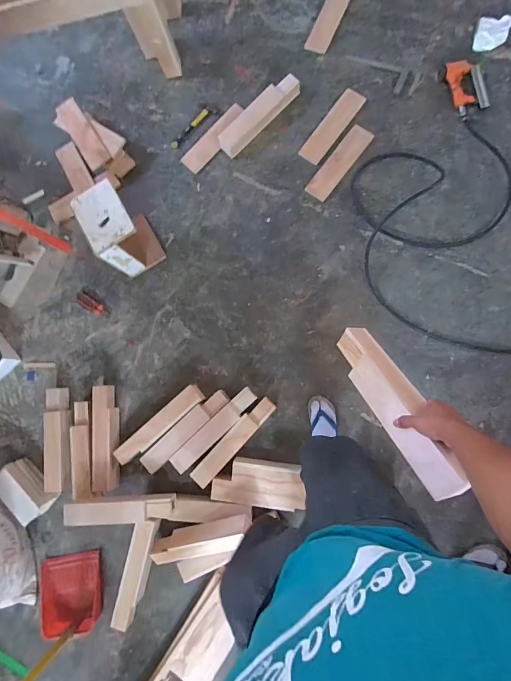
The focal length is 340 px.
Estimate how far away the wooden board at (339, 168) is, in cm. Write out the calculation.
Edges: (365, 129), (312, 197)
Physical size ≈ 38.9 cm
Size in the image = √((365 − 312)² + (197 − 129)²) = 86 px
Depth = focal length × physical size / size in the image = 340 × 38.9 / 86 = 153.8 cm
